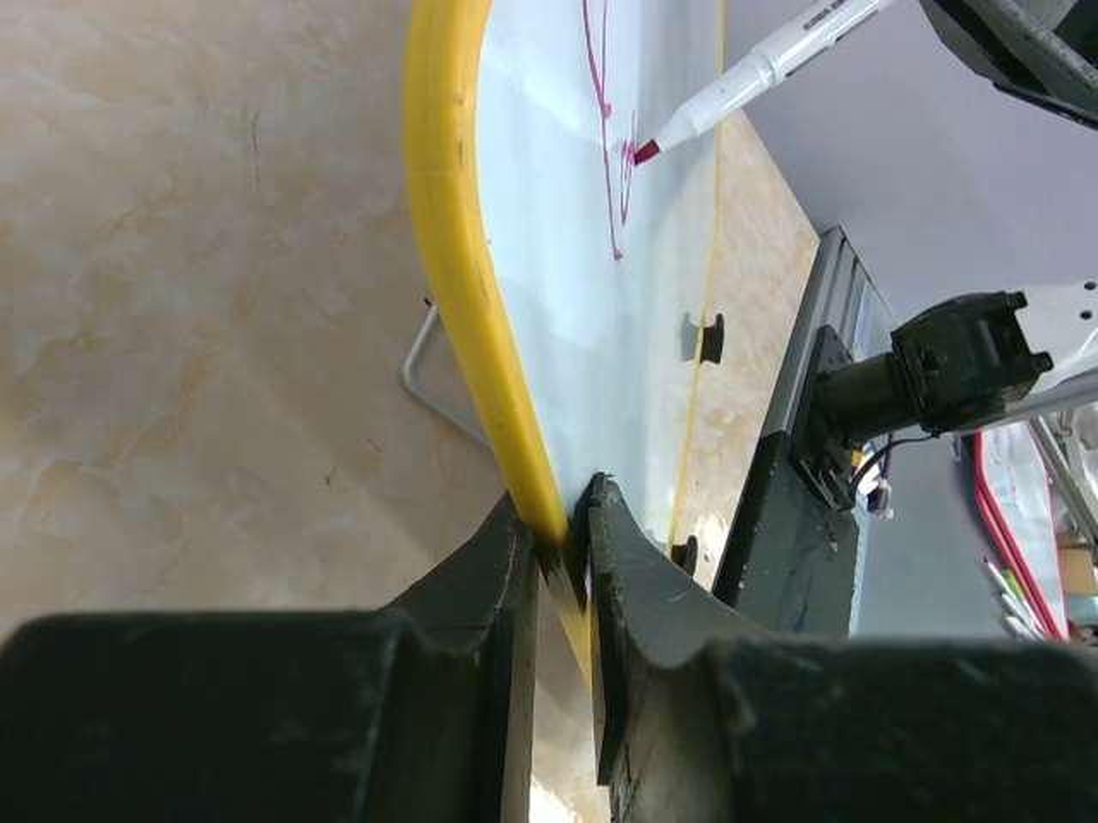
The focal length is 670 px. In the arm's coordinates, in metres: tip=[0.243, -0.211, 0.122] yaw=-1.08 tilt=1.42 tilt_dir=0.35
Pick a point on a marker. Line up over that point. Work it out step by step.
Marker: pixel (683, 120)
Where the gripper would land: (337, 587)
Gap right in the image: about -0.003 m
Gap up in the image: about 0.079 m
Image right, in the arm's axes = (cos(yaw), sin(yaw)) = (cos(-1.08), sin(-1.08)) = (0.471, -0.882)
Image up, in the arm's axes = (-sin(yaw), cos(yaw)) = (0.882, 0.471)
Move = gap right * image right + gap up * image up = -0.003 * (0.471, -0.882) + 0.079 * (0.882, 0.471) = (0.068, 0.040) m
New position = tip + move = (0.243, -0.211) + (0.068, 0.040) = (0.311, -0.171) m
Length of the move = sqrt(0.068^2 + 0.040^2) = 0.079 m
Already lined up (within 0.02 m)? 0.079 >= 0.02, so no
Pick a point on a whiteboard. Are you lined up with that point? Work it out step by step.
Whiteboard: pixel (601, 244)
Where the gripper would land: (337, 587)
Gap right in the image: about -0.020 m (as if seen from straight overhead; perspective puts the point's pixel right of the landing spot)
Gap up in the image: about 0.039 m
Image right, in the arm's axes = (cos(yaw), sin(yaw)) = (cos(-1.08), sin(-1.08)) = (0.471, -0.882)
Image up, in the arm's axes = (-sin(yaw), cos(yaw)) = (0.882, 0.471)
Move = gap right * image right + gap up * image up = -0.020 * (0.471, -0.882) + 0.039 * (0.882, 0.471) = (0.025, 0.036) m
New position = tip + move = (0.243, -0.211) + (0.025, 0.036) = (0.268, -0.175) m
Length of the move = sqrt(0.025^2 + 0.036^2) = 0.044 m
Lined up (within 0.02 m)? 0.044 >= 0.02, so no
